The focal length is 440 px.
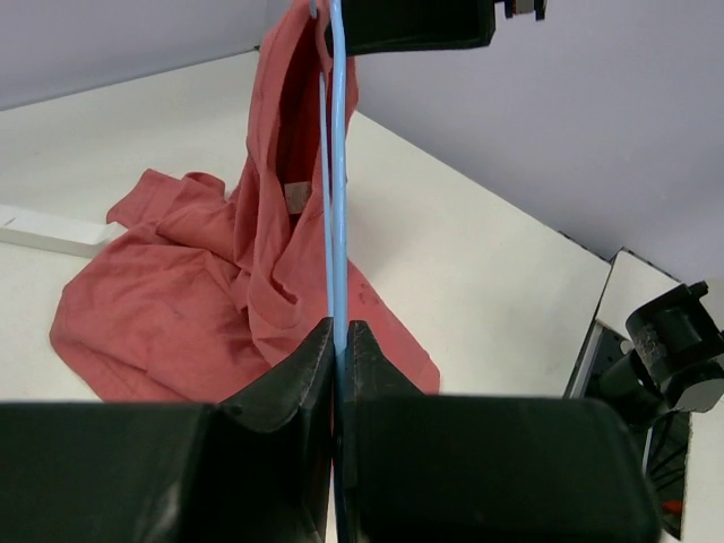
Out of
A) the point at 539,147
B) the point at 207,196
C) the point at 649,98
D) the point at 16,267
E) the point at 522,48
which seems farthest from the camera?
the point at 539,147

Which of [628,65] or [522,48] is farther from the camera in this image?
[522,48]

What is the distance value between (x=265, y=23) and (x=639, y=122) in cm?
65.5

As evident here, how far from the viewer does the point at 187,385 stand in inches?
13.31

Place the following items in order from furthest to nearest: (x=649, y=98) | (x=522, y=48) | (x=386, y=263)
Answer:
(x=522, y=48) > (x=649, y=98) > (x=386, y=263)

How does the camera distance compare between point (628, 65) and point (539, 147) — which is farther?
point (539, 147)

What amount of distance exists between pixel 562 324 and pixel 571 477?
0.546 metres

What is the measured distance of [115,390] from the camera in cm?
33.7

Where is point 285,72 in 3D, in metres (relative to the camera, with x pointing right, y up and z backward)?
(-0.036, 0.104, -0.222)

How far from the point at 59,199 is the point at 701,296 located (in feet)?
1.978

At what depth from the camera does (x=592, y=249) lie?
68.9 centimetres

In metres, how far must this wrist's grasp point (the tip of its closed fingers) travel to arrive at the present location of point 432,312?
0.344

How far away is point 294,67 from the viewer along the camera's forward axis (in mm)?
229

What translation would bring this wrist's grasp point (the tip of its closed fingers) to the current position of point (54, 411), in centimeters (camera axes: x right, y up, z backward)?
(-1.8, 0.7, 11.5)

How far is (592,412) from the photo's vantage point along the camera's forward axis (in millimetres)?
34

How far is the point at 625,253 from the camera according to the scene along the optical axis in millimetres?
654

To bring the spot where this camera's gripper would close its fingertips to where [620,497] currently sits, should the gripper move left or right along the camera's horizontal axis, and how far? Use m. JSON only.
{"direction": "right", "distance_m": 0.024}

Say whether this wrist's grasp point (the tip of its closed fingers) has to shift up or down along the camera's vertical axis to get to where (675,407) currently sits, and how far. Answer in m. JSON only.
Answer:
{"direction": "down", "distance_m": 0.096}

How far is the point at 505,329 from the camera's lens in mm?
495

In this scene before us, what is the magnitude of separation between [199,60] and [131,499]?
0.858 m

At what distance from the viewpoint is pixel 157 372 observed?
34.1 centimetres

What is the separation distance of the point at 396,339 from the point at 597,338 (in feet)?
0.879

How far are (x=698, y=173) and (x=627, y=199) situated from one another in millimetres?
86

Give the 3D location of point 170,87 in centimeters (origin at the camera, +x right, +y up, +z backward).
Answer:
(-27.6, 28.0, -64.5)

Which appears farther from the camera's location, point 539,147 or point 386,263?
point 539,147

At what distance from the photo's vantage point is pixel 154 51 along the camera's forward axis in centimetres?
67.3

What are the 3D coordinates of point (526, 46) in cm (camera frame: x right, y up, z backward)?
(23.1, 31.6, -59.8)
